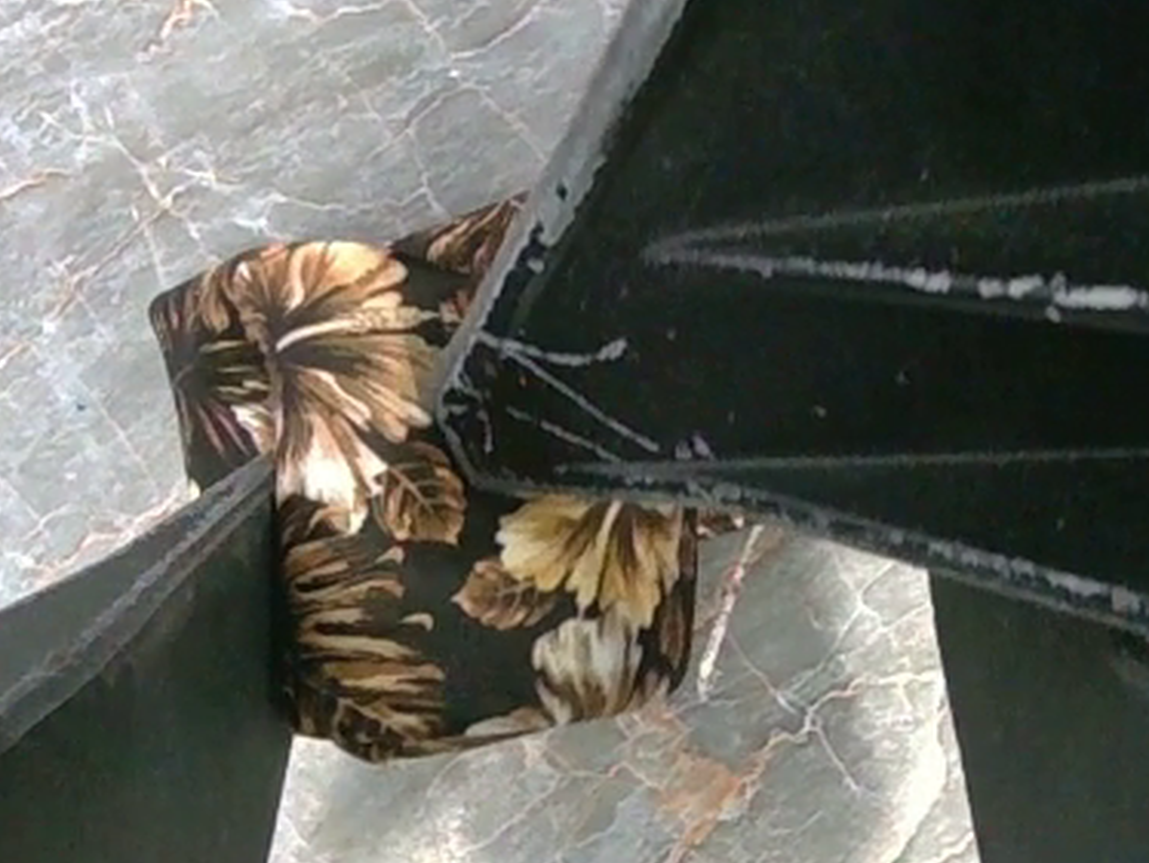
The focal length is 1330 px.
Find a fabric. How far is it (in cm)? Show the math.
Position in the image: (486, 609)
Opposite edges: (345, 243), (547, 722)
Apparent span = √((547 − 345)² + (722 − 243)²) = 520 px
True span ≈ 5.4 cm
Distance from the camera = focal length × true span ÷ apparent span = 1330 × 5.4 ÷ 520 = 13.8 cm
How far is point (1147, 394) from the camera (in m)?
0.087
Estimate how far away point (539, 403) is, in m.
0.117
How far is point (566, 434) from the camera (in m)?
0.117
